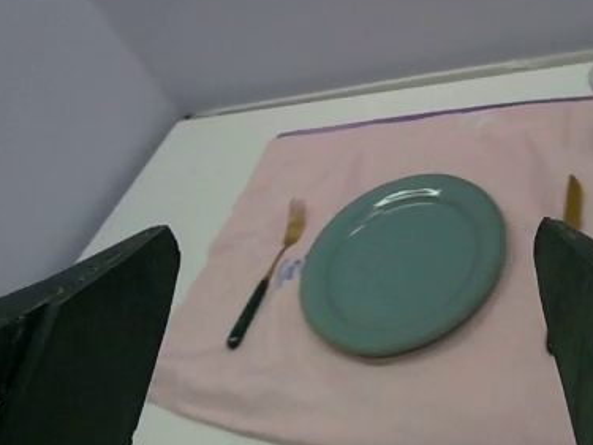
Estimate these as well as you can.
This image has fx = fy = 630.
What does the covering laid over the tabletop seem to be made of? It seems to be made of fabric.
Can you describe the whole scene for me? A round green plate sits on a pink cloth on a white table, with a dark-handled fork to its left and another utensil partly visible on the right. A plain greyish wall rises behind the table. Two dark gripper fingers reach in from the lower left and right edges.
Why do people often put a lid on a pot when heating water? A lid traps heat, so the water boils faster and uses less energy.
Distance of the plate at (405, 260) from the lens? (in metres) 0.625 metres.
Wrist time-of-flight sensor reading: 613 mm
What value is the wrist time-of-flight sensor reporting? 613 mm
the plate at (405, 260), width
(in metres) 0.215 metres.
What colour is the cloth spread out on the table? The cloth is pale pink.
